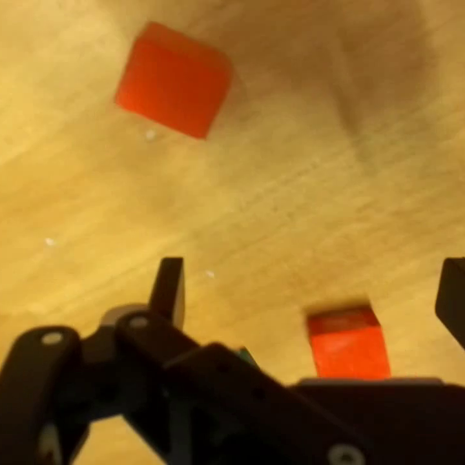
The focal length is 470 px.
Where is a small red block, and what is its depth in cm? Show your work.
Position in the image: (173, 89)
Edges: (129, 60), (223, 100)
Span in the image = √((223 - 129)² + (100 - 60)²) = 102 px
Actual span ≈ 3.6 cm
Distance = focal length × actual span / span in the image = 470 × 3.6 / 102 = 16.6 cm
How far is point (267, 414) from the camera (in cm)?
7.7
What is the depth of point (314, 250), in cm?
26.2
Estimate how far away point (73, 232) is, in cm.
25.1
